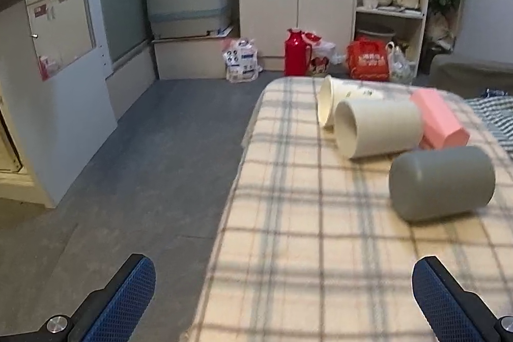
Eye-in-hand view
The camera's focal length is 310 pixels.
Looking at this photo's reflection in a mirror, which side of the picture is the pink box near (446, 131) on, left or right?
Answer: left
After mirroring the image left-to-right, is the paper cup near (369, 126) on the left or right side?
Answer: left
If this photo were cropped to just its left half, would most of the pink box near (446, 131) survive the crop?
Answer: no
